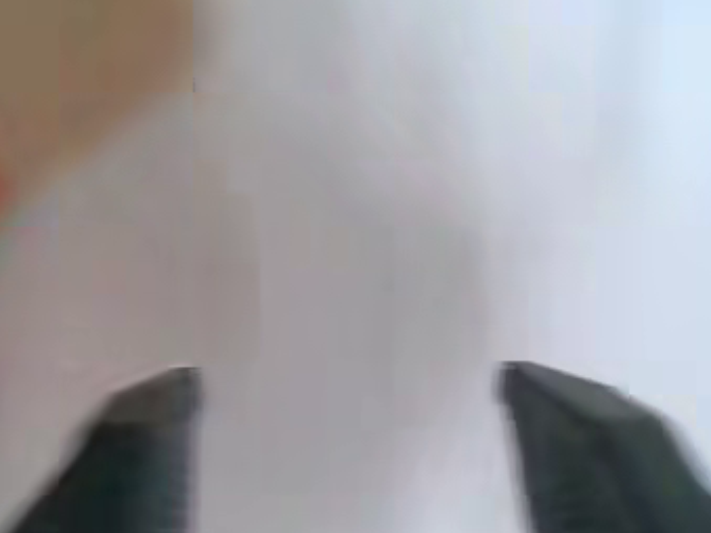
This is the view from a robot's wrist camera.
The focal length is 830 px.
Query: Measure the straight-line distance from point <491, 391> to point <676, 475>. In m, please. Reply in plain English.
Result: Point <676, 475> lies at a distance from point <491, 391> of about 0.047 metres.
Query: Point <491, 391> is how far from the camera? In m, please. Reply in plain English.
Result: The camera is separated from point <491, 391> by 0.117 metres.
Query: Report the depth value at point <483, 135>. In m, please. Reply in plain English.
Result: The distance from the camera to point <483, 135> is 0.147 metres.
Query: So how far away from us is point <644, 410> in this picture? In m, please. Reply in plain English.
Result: The distance between the lens and point <644, 410> is 0.079 metres.
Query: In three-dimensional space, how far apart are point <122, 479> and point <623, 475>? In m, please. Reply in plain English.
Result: Taking depth into account, point <122, 479> and point <623, 475> are 0.042 metres apart.
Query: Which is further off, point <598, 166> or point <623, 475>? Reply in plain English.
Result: Given point <598, 166> and point <623, 475>, the farther one from the lens is point <598, 166>.
